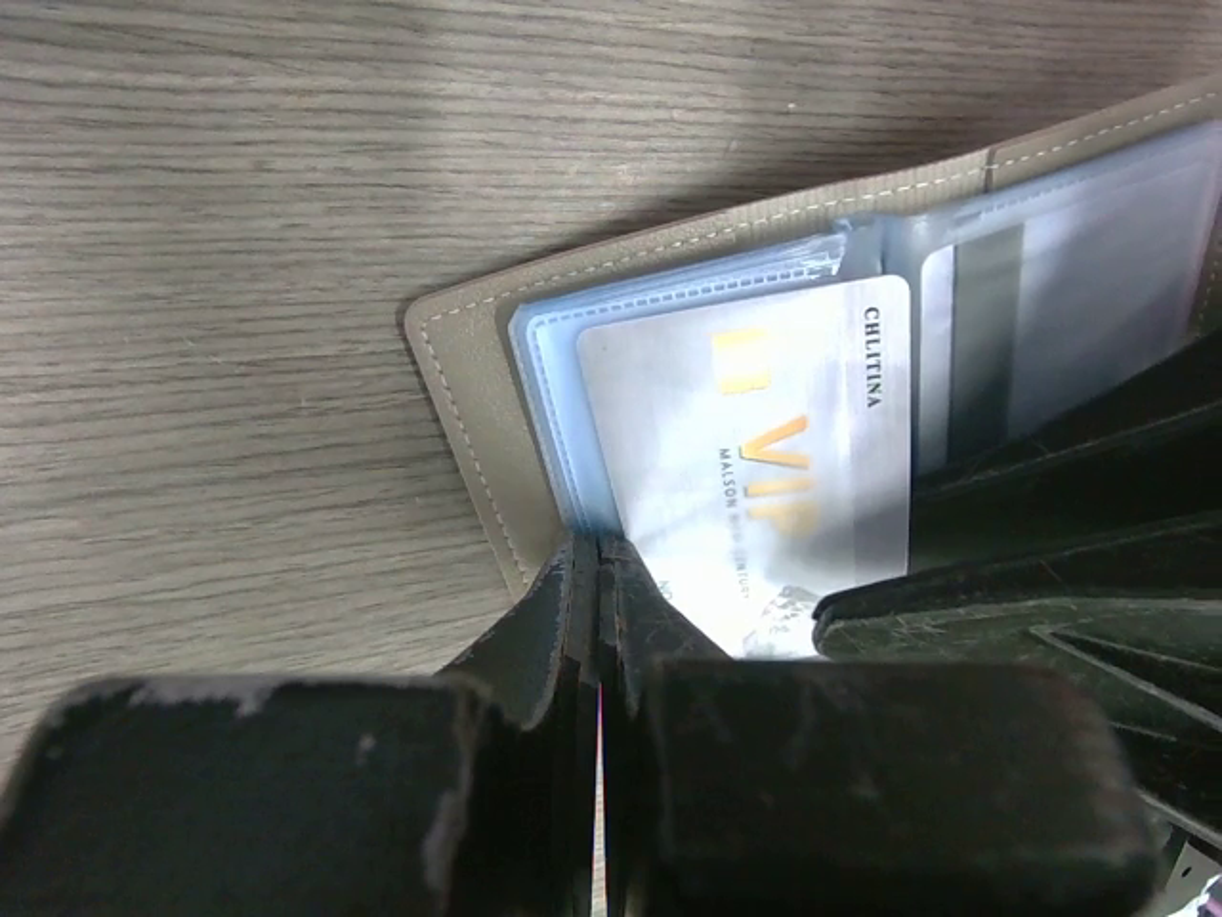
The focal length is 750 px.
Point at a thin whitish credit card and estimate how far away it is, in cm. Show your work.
Location: (753, 419)
Edges: (618, 504), (909, 454)
Size in pixels = √((909 − 618)² + (504 − 454)²) = 295 px
True size ≈ 5.5 cm
Depth = focal length × true size / size in pixels = 750 × 5.5 / 295 = 14.0 cm
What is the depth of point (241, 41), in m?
0.103
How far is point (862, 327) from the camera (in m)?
0.128
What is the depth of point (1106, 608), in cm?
10.9
